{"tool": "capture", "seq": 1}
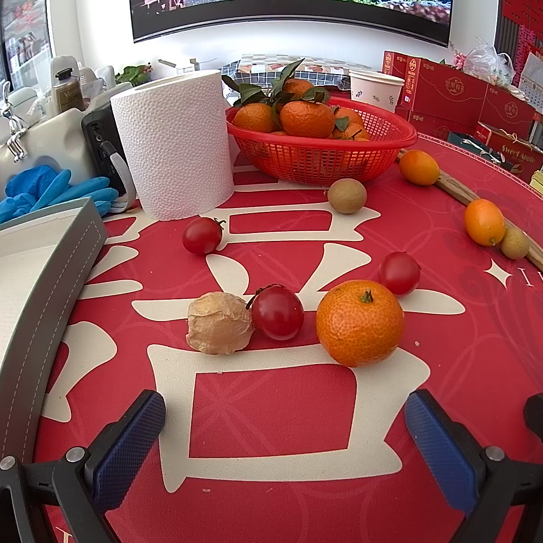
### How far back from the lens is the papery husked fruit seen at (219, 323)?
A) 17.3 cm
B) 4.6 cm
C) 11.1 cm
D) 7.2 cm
C

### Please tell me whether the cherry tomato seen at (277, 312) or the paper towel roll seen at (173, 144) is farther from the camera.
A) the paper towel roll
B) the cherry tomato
A

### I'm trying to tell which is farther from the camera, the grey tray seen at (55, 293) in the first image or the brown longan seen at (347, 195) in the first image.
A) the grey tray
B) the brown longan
B

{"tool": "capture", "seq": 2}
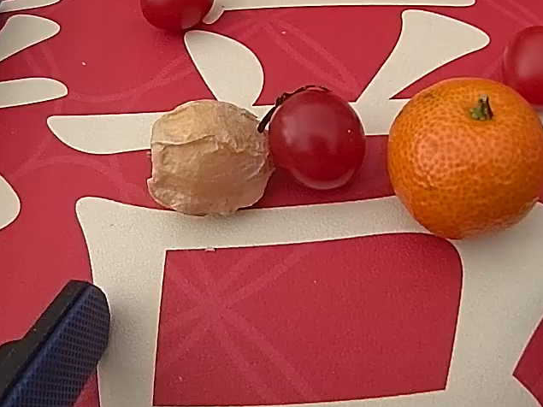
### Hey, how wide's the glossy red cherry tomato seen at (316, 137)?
2.4 cm

